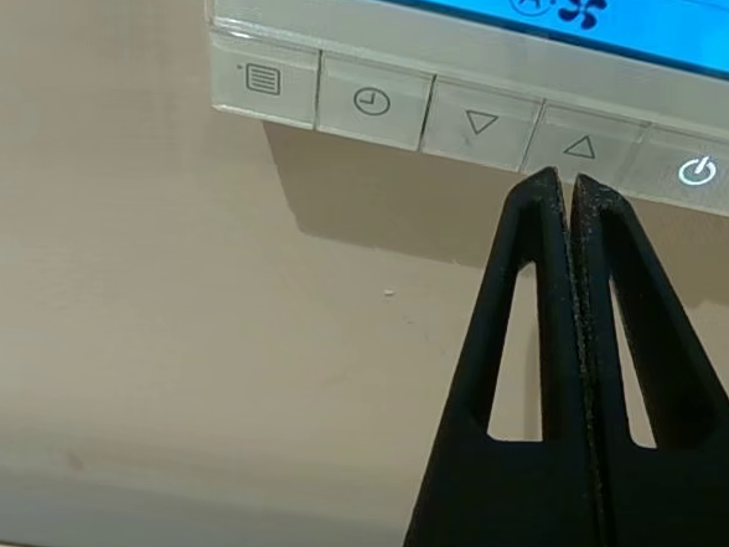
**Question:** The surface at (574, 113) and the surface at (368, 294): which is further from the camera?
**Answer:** The farther one is the surface at (368, 294).

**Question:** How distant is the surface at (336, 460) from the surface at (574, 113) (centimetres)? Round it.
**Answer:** They're about 16 centimetres apart.

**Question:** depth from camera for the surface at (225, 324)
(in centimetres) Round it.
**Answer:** That's 20 centimetres.

